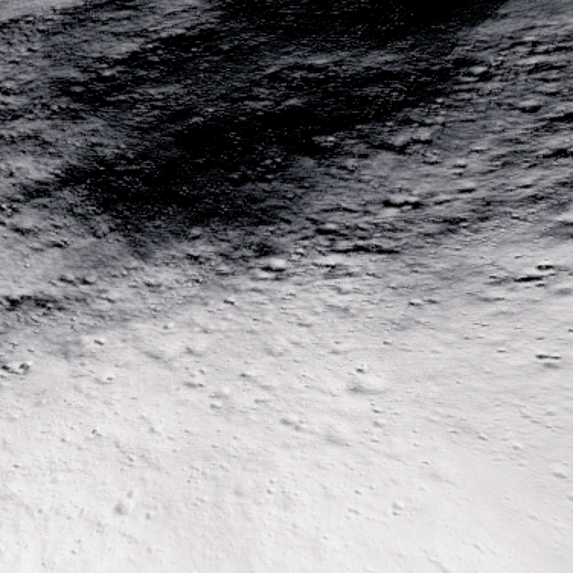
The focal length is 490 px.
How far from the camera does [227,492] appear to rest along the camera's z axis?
18.2 m

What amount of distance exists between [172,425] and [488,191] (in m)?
23.0

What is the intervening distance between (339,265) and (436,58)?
23391 millimetres

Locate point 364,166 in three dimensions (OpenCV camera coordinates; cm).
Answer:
(549, -886, 3629)

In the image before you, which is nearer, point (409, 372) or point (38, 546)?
point (38, 546)

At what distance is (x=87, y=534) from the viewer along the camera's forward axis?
1724 centimetres

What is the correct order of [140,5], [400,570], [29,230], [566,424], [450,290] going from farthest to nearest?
[140,5], [29,230], [450,290], [566,424], [400,570]

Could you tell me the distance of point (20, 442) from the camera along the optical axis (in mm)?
22591

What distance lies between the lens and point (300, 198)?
36.0 meters

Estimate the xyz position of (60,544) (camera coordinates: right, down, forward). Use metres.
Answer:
(-8.15, 9.18, 16.95)

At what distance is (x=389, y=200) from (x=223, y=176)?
13.8 meters

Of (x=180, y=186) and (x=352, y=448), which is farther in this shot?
(x=180, y=186)

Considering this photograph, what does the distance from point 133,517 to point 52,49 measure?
199ft

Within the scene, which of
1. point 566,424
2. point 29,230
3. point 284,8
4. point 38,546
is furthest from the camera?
point 284,8

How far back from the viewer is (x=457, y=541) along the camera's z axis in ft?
50.1

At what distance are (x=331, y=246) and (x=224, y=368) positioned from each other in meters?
11.5

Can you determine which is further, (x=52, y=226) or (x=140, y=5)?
(x=140, y=5)

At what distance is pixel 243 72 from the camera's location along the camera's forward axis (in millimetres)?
47595

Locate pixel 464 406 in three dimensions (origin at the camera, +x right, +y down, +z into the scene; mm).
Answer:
(6742, 4590, 20394)

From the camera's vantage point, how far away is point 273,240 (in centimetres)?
3410

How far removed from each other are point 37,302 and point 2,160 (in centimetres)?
1978

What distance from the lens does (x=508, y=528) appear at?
1548cm

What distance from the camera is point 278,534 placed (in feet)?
53.3
